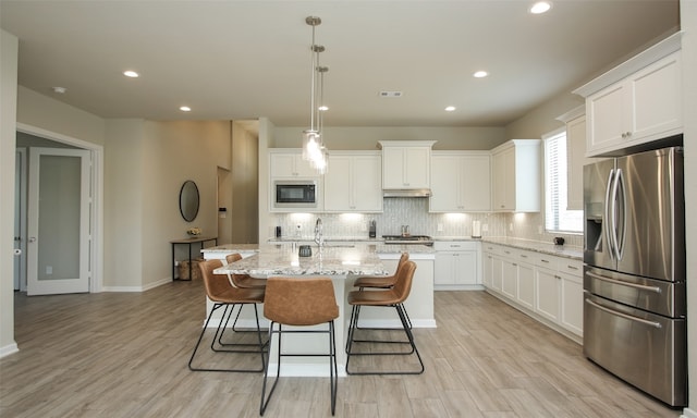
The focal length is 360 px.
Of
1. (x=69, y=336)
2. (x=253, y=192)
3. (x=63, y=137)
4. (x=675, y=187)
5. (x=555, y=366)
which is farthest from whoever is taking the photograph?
(x=253, y=192)

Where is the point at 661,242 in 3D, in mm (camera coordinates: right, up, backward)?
(2019, -214, -2324)

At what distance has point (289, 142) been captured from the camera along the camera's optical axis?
659 centimetres

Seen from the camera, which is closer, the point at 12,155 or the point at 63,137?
the point at 12,155

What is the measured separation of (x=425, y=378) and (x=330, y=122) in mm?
4512

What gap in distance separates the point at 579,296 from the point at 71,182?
698cm

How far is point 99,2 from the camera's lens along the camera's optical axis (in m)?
2.66

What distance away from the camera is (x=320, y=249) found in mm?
3736

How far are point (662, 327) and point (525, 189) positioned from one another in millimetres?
3071

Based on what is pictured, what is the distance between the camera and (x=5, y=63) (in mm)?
3127

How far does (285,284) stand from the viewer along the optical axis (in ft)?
7.61

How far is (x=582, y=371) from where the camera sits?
9.36ft

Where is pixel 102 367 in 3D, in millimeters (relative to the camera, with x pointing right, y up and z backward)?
(-2011, -1297, -2951)

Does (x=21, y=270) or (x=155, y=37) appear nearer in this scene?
(x=155, y=37)

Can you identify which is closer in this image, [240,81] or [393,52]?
[393,52]

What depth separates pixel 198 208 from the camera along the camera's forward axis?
755cm

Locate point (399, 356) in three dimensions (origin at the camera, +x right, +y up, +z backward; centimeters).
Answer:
(44, -129, -315)

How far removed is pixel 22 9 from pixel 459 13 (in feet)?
11.0

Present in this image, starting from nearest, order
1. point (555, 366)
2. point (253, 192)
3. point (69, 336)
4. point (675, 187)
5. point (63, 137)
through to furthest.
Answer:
1. point (675, 187)
2. point (555, 366)
3. point (69, 336)
4. point (63, 137)
5. point (253, 192)

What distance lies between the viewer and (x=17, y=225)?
587cm

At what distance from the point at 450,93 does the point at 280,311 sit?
3.61 m

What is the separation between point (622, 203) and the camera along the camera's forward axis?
261 centimetres

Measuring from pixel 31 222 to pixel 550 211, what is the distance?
7542mm
